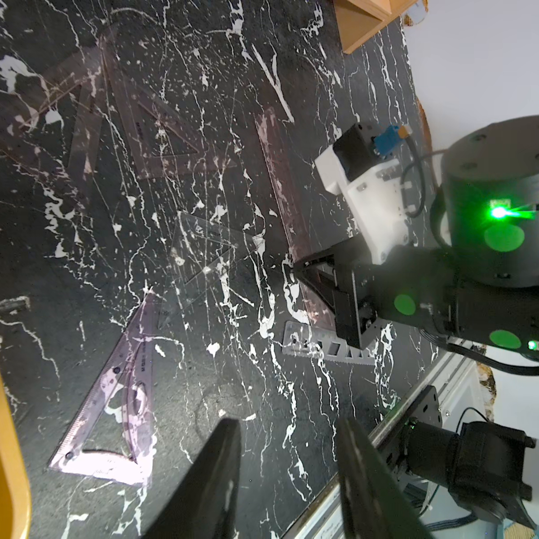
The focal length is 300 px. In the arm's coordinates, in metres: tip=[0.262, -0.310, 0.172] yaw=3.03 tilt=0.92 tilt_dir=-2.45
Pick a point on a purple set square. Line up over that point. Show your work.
Purple set square: at (113, 400)
Spot straight below the gripper: (138, 364)
Offset right in the picture ≈ -0.013 m
Offset up in the picture ≈ -0.021 m
Picture right, in the arm's axes = (cos(yaw), sin(yaw)) = (cos(3.03), sin(3.03)) = (-0.994, 0.111)
Picture up, in the arm's axes = (-sin(yaw), cos(yaw)) = (-0.111, -0.994)
Move = offset right × picture right + offset up × picture up = -0.013 × (-0.994, 0.111) + (-0.021) × (-0.111, -0.994) = (0.015, 0.019) m
Goal = tip + move = (0.262, -0.310) + (0.015, 0.019) = (0.277, -0.291) m
Distance to move = √(0.015² + 0.019²) = 0.024 m
Lined up to begin with (within 0.02 m)? 0.024 ≥ 0.02, so no
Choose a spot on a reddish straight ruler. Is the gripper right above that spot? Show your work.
Reddish straight ruler: at (281, 178)
Spot straight below the gripper: (138, 364)
Offset right in the picture ≈ 0.129 m
Offset up in the picture ≈ 0.164 m
Picture right, in the arm's axes = (cos(yaw), sin(yaw)) = (cos(3.03), sin(3.03)) = (-0.994, 0.111)
Picture up, in the arm's axes = (-sin(yaw), cos(yaw)) = (-0.111, -0.994)
Move = offset right × picture right + offset up × picture up = 0.129 × (-0.994, 0.111) + 0.164 × (-0.111, -0.994) = (-0.146, -0.149) m
Goal = tip + move = (0.262, -0.310) + (-0.146, -0.149) = (0.116, -0.459) m
Distance to move = √((-0.146)² + (-0.149)²) = 0.209 m
Lined up (within 0.02 m)? 0.209 ≥ 0.02, so no
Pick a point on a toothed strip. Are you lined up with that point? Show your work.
Toothed strip: at (319, 346)
Spot straight below the gripper: (138, 364)
Offset right in the picture ≈ 0.183 m
Offset up in the picture ≈ -0.003 m
Picture right, in the arm's axes = (cos(yaw), sin(yaw)) = (cos(3.03), sin(3.03)) = (-0.994, 0.111)
Picture up, in the arm's axes = (-sin(yaw), cos(yaw)) = (-0.111, -0.994)
Move = offset right × picture right + offset up × picture up = 0.183 × (-0.994, 0.111) + (-0.003) × (-0.111, -0.994) = (-0.182, 0.023) m
Goal = tip + move = (0.262, -0.310) + (-0.182, 0.023) = (0.080, -0.287) m
Distance to move = √((-0.182)² + 0.023²) = 0.183 m
Lined up (within 0.02 m)? 0.183 ≥ 0.02, so no
